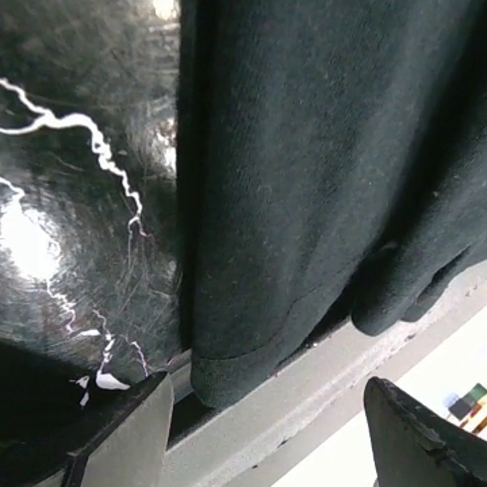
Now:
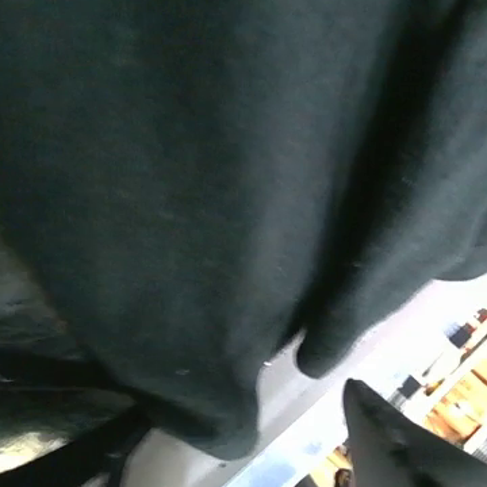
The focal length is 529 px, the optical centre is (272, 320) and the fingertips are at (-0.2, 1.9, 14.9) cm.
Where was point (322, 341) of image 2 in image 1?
[389, 287]
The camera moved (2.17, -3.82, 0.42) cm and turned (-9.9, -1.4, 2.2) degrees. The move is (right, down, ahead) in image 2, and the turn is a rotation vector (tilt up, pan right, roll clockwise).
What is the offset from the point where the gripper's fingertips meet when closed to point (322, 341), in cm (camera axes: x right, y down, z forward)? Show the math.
In image 1: (389, 287)
Lens distortion: small
With the camera's turn undone = (389, 287) rotated by (9.9, 1.4, -2.2) degrees = (403, 188)
Disparity in y = 188 − 341 = -153 px
Pixels from centre = 188 − 320 = -132 px
Depth = (focal length × move down − pixels from centre × move ahead) / disparity = (529 × (-3.82) − (-132) × 0.42) / (-153) = (-2020.78 − (-55.44)) / (-153) = -1965.34 / (-153) = 12.8 cm
Right of the camera = (x − centre x) × depth / focal length = (322 − 272) × 12.8 / 529 = 1.2 cm
Down from the camera = (y − centre y) × depth / focal length = (341 − 320) × 12.8 / 529 = 0.5 cm
From the fingertips = (right, down, depth) − fingertips = (1.2, 0.5, 12.8) − (-0.2, 1.9, 14.9) = (1.4, -1.4, -2.1) cm
Would closing now pinch that exact spot? no
